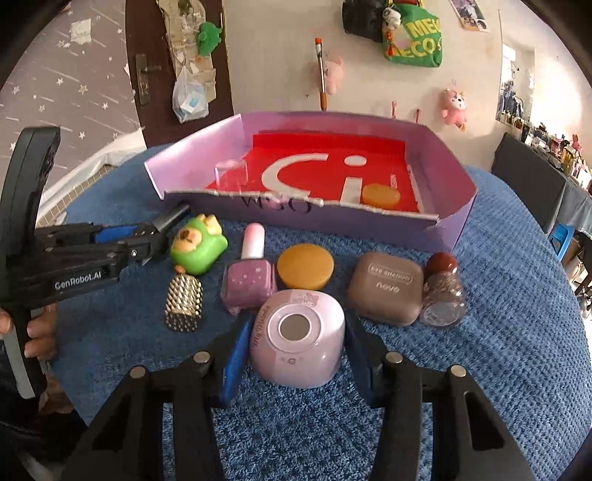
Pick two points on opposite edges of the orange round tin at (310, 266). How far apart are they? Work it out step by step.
Actual size ≈ 3.8 cm
Edges: (275, 265), (334, 268)
Size in pixels = √((334 − 275)² + (268 − 265)²) = 59 px
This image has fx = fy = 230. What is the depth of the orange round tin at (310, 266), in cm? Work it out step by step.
Depth = focal length × actual size ÷ size in pixels = 230 × 3.8 ÷ 59 = 14.8 cm
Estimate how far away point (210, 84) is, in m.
0.953
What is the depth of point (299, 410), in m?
0.098
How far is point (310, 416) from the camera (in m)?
0.096
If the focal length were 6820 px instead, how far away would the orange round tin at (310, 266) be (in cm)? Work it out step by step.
Depth = focal length × actual size ÷ size in pixels = 6820 × 3.8 ÷ 59 = 439.3 cm
